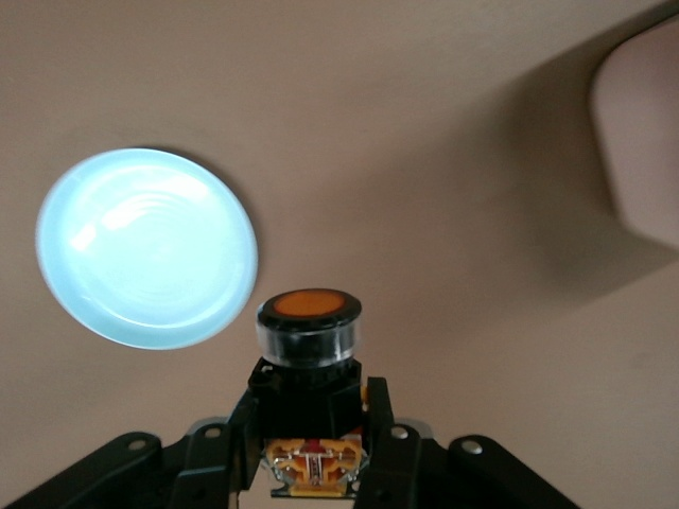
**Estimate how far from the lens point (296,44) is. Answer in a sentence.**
Seen from the camera, point (296,44) lies at a depth of 35.1 centimeters.

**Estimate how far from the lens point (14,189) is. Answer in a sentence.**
Seen from the camera, point (14,189) lies at a depth of 35.5 centimeters.

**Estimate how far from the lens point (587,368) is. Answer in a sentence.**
Seen from the camera, point (587,368) lies at a depth of 47.8 centimeters.

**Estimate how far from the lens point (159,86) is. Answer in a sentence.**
Seen from the camera, point (159,86) lies at a depth of 34.7 centimeters.

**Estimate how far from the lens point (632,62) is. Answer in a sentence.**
Seen from the camera, point (632,62) lies at a depth of 32.5 centimeters.

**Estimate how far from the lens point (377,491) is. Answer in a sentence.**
Seen from the camera, point (377,491) lies at a depth of 8.7 centimeters.

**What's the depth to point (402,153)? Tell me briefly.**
Judging by eye, point (402,153) is 38.6 centimeters from the camera.

